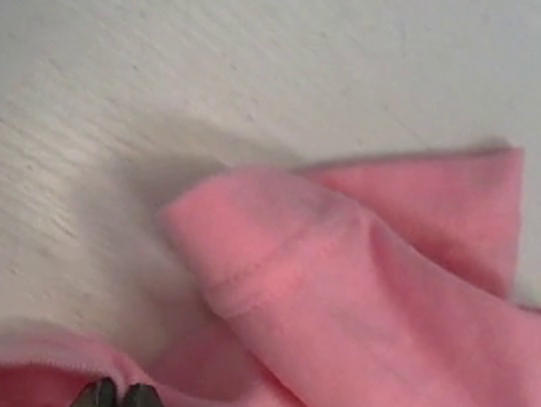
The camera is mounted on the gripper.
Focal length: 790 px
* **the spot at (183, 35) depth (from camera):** 0.18 m.
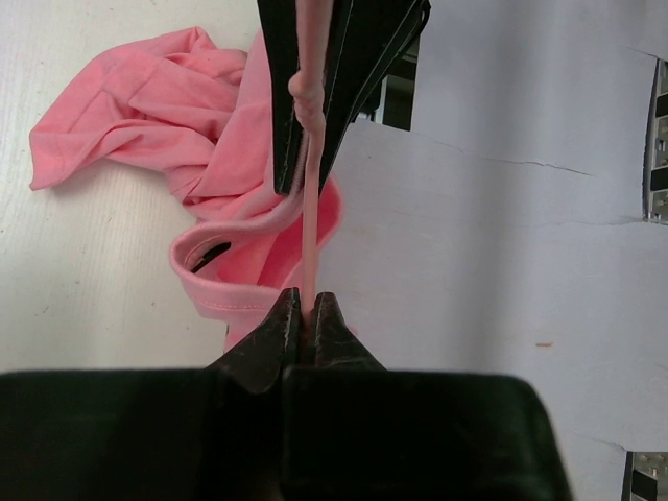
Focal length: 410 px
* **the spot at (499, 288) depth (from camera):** 0.49 m.
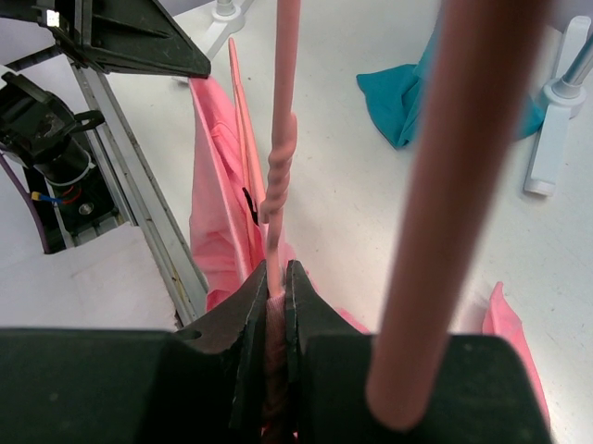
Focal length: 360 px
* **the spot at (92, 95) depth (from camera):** 0.62 m.
